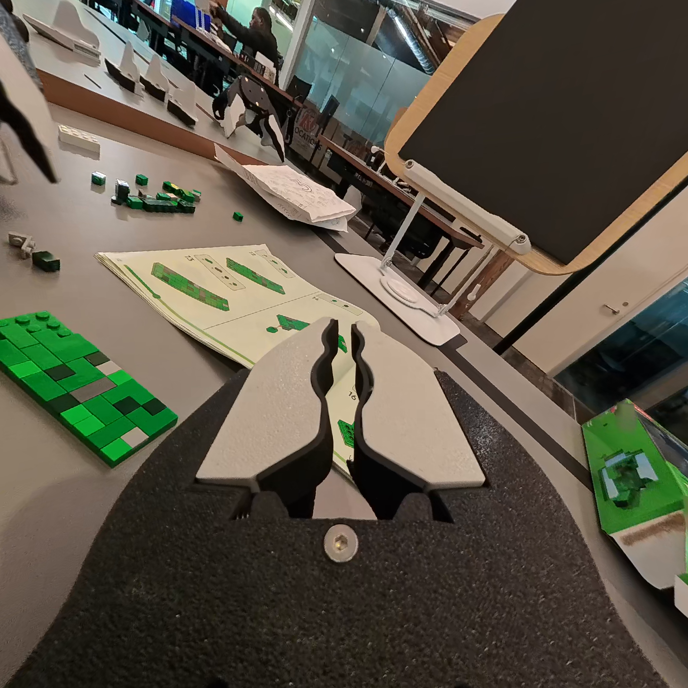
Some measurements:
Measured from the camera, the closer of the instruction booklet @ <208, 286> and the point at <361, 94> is the instruction booklet @ <208, 286>.
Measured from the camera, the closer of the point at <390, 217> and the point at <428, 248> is the point at <390, 217>.
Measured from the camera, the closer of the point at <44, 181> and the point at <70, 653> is the point at <70, 653>.
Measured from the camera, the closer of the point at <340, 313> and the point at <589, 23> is the point at <340, 313>.
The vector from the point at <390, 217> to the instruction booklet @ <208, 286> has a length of 1797 millimetres.
